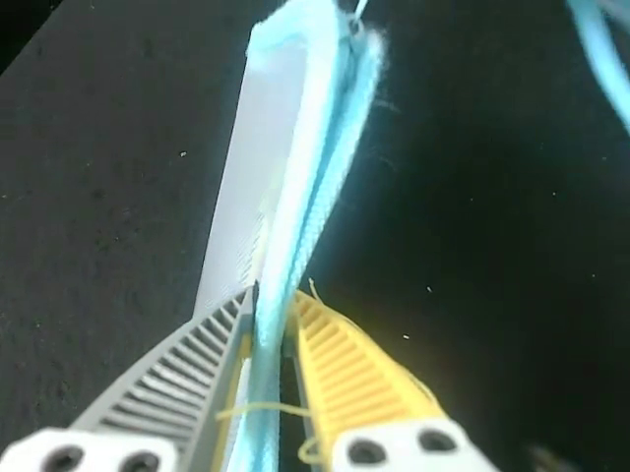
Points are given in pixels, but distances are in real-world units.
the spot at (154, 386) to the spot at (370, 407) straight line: 42 millimeters.
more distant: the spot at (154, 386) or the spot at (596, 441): The spot at (596, 441).
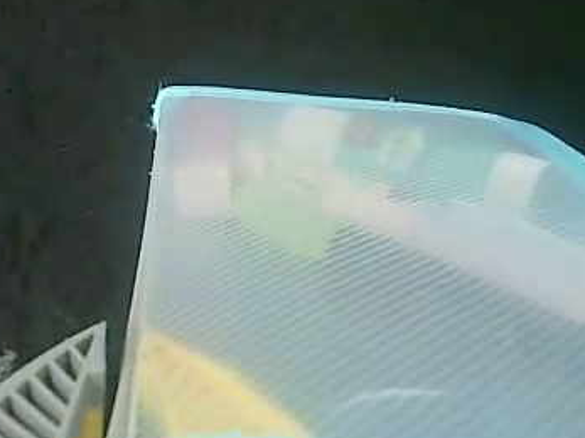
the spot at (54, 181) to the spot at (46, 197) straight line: 8 millimeters.
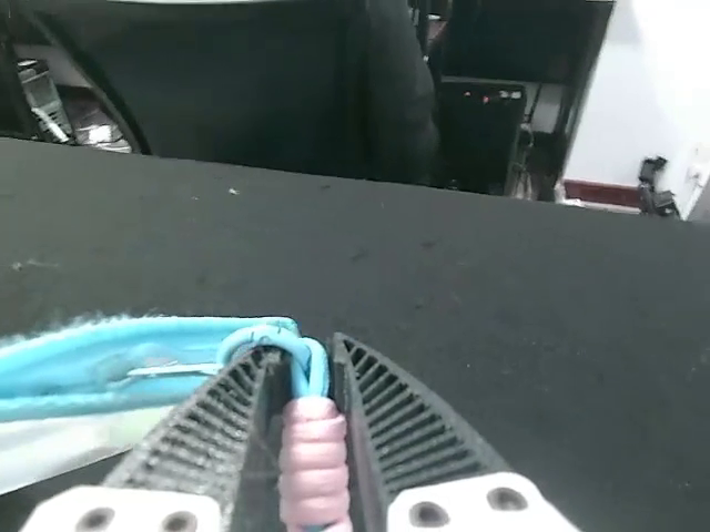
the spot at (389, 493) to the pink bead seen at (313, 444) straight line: 42 millimeters.
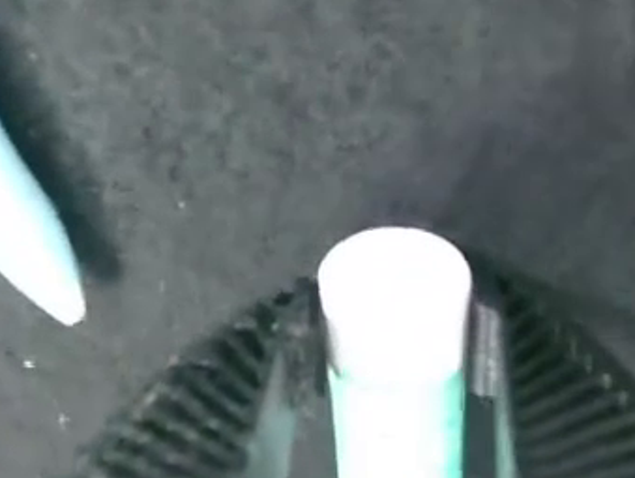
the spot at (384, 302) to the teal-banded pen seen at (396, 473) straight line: 33 millimeters.
